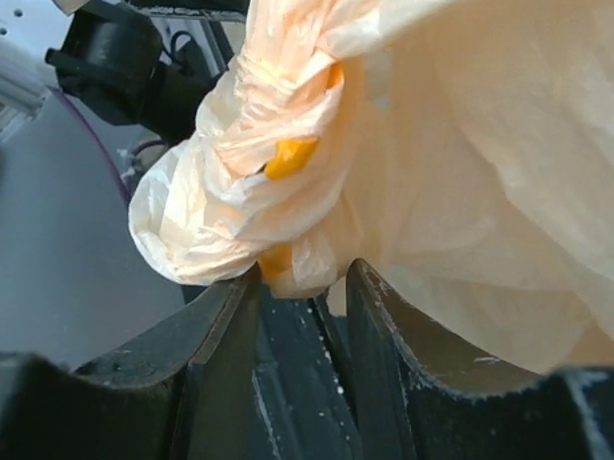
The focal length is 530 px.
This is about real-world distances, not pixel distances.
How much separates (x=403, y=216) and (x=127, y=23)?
34.2 cm

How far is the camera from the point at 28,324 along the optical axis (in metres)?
0.581

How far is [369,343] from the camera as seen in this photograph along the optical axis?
0.325ft

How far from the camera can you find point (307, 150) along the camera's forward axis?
0.107 meters

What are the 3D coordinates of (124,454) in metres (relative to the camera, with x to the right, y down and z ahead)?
(-0.018, 0.022, 0.052)

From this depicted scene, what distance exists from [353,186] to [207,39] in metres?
0.467

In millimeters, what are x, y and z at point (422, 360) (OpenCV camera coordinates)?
(17, 19, 77)

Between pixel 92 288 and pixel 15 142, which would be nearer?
pixel 92 288

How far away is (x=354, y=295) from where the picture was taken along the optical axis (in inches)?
4.91

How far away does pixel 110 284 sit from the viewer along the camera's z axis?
522mm

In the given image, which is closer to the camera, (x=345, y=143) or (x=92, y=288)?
(x=345, y=143)

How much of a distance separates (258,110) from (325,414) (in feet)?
0.943

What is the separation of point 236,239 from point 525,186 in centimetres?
9.5

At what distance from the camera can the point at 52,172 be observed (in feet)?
2.164

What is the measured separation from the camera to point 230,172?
114mm

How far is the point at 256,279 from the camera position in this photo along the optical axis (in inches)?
5.30

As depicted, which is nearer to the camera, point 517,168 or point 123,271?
point 517,168

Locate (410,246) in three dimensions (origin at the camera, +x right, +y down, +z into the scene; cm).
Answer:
(3.4, 0.5, 17.4)

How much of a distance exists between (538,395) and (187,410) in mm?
43

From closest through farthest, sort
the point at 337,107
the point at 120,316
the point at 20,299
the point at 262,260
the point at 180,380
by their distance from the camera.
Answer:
the point at 180,380 → the point at 337,107 → the point at 262,260 → the point at 120,316 → the point at 20,299

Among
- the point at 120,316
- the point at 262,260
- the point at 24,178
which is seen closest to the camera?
the point at 262,260

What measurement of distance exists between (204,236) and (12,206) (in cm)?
67.7

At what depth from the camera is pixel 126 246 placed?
52.6 cm
